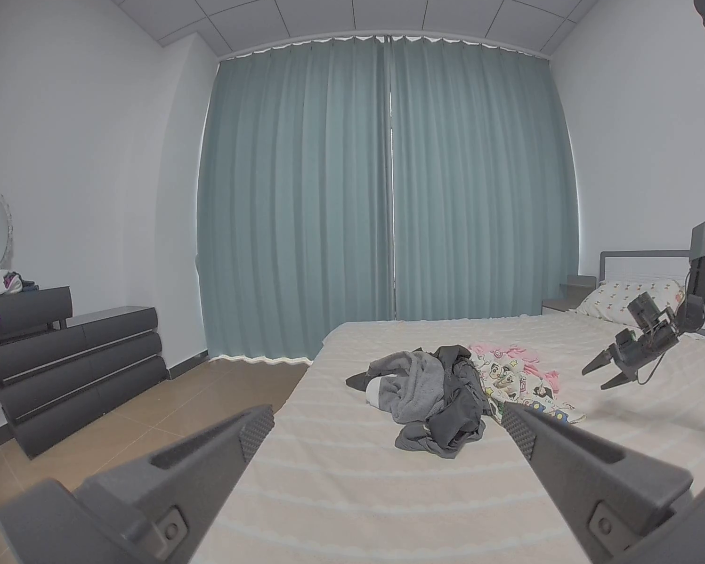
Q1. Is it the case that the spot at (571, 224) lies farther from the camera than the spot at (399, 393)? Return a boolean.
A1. true

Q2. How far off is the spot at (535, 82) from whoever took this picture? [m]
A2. 1.49

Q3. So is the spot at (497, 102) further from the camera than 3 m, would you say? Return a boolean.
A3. false

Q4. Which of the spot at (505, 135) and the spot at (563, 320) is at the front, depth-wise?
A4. spot at (563, 320)

